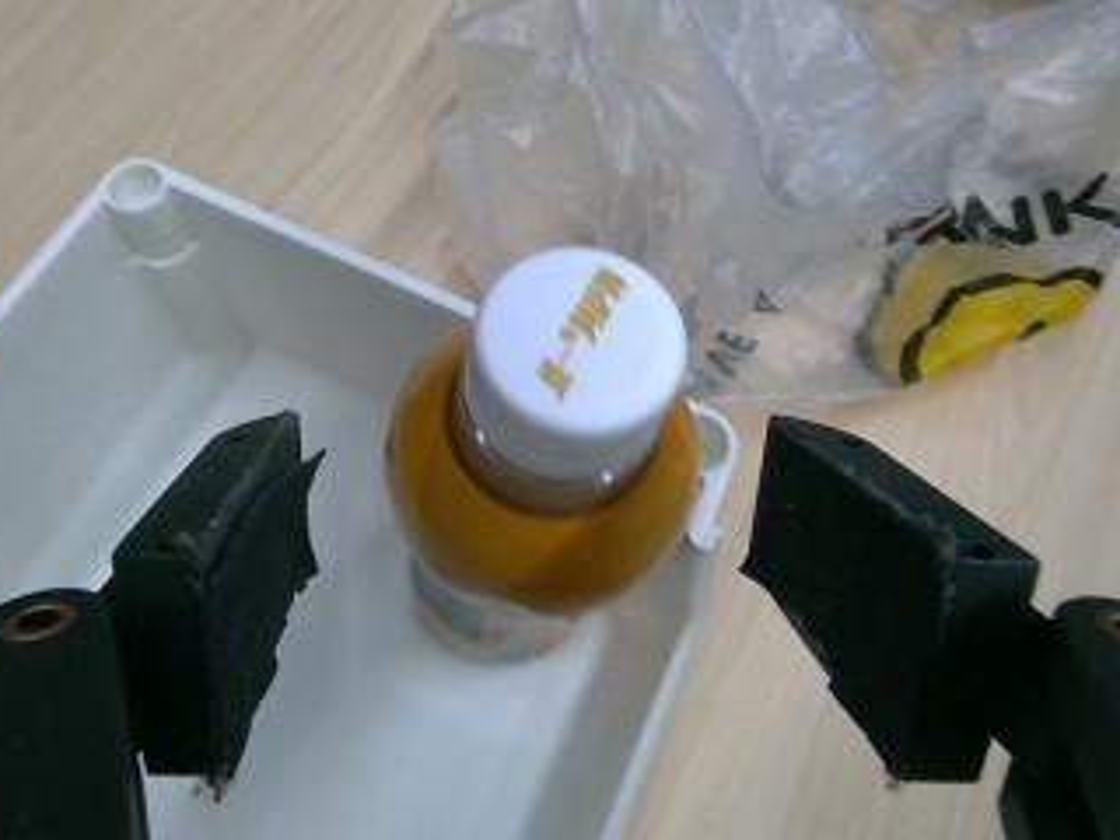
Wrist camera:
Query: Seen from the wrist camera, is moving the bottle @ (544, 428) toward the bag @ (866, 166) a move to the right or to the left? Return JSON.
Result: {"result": "right"}
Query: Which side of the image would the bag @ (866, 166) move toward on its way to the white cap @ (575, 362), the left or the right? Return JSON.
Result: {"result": "left"}
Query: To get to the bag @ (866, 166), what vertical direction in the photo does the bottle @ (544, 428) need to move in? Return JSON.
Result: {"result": "up"}
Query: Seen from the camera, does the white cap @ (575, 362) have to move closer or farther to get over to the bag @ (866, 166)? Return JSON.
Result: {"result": "farther"}
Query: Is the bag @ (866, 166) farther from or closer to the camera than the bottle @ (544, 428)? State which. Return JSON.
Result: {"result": "farther"}
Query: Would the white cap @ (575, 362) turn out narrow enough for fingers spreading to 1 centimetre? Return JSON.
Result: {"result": false}
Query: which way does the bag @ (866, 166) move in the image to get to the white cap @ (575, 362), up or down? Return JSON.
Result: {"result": "down"}
